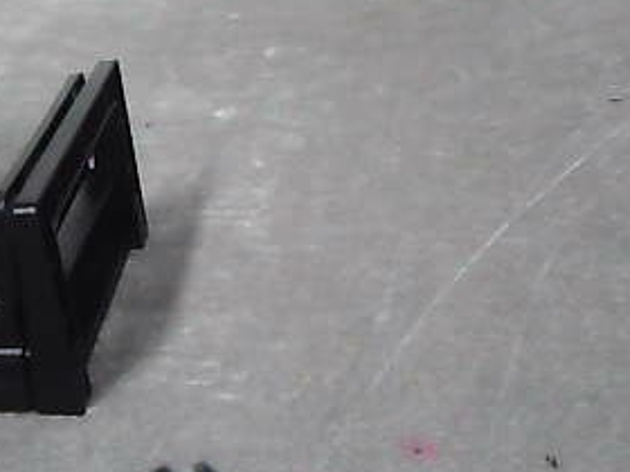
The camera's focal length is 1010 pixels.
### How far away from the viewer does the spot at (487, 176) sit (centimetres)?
44.6cm.

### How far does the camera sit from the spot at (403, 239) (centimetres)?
40.7cm.

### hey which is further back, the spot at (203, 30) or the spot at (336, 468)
The spot at (203, 30).

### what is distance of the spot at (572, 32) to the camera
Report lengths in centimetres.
58.1cm.

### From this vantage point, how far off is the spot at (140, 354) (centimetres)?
35.2cm.

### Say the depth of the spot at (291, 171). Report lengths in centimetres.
46.3cm.

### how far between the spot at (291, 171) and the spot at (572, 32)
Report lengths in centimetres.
20.5cm.

